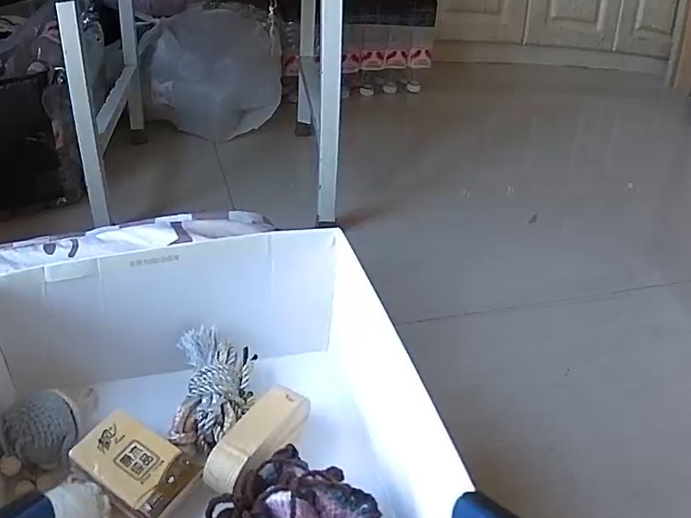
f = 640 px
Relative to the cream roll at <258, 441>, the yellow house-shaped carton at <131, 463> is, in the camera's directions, 80 millimeters to the left, 14 millimeters down and 1 millimeter back.
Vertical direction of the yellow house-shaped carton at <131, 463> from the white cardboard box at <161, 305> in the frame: down
